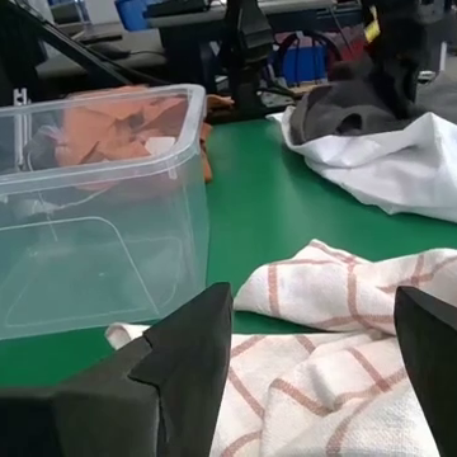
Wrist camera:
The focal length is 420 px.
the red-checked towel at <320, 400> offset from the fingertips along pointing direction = 82 millimeters
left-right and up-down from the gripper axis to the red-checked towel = right 17 millimeters / down 110 millimeters
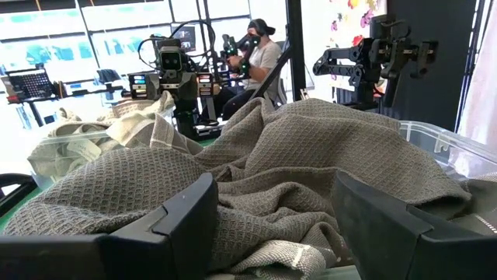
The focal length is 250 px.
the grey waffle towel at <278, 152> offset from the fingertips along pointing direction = 116 millimeters
